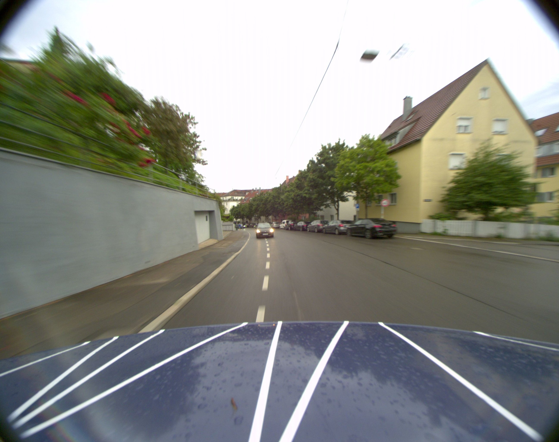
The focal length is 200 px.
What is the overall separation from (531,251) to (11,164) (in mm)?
16611

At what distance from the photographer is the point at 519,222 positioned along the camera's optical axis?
51.8ft

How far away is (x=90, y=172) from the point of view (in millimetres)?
5340

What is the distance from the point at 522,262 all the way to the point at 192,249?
42.9 feet

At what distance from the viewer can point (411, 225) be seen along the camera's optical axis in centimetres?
1666

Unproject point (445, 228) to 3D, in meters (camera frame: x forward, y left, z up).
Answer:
(13.75, -11.53, -0.40)

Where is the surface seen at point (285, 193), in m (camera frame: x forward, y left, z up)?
(45.99, -1.23, 7.03)

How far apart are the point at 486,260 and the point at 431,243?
12.9ft

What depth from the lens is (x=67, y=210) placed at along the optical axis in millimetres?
4181

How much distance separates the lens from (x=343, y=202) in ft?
103

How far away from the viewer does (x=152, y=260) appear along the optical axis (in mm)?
6684

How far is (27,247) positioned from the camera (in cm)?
346

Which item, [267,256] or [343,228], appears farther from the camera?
[343,228]

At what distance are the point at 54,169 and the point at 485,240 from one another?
773 inches

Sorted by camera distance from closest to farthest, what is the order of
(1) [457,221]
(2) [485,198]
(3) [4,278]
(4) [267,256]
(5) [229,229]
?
1. (3) [4,278]
2. (4) [267,256]
3. (2) [485,198]
4. (1) [457,221]
5. (5) [229,229]

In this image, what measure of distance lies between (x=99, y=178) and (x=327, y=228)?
707 inches

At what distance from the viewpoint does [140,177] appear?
7.58 meters

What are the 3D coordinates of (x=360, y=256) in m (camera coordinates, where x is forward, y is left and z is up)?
(7.95, -3.26, -1.35)

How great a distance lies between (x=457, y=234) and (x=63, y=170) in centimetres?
1881

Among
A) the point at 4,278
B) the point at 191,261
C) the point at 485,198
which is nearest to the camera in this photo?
the point at 4,278

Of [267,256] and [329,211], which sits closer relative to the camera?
[267,256]

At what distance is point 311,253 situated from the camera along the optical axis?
9.41 meters

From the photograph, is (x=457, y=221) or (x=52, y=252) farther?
(x=457, y=221)
